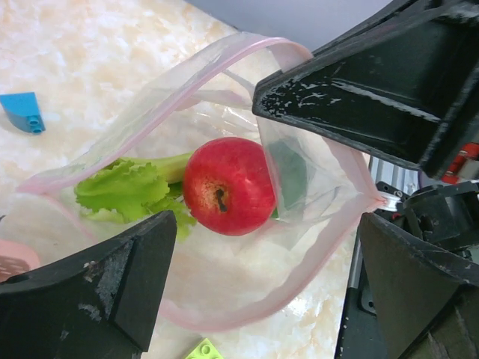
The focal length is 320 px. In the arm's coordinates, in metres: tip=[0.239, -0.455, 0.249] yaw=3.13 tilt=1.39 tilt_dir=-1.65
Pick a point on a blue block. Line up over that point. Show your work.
Blue block: at (20, 105)
Going straight down, the gripper lands at: (189, 299)
Gap right in the image ≈ -0.198 m
Gap up in the image ≈ 0.170 m
Image right, in the arm's axes = (cos(yaw), sin(yaw)) = (cos(3.13), sin(3.13)) = (-1.000, 0.012)
Image up, in the arm's axes = (-sin(yaw), cos(yaw)) = (-0.012, -1.000)
Move = gap right × image right + gap up × image up = -0.198 × (-1.000, 0.012) + 0.170 × (-0.012, -1.000) = (0.196, -0.172) m
Target = tip + move = (0.239, -0.455) + (0.196, -0.172) = (0.435, -0.627) m
Length of the move = √(0.196² + (-0.172)²) = 0.261 m
Lined up to begin with (within 0.02 m)? 0.261 ≥ 0.02, so no
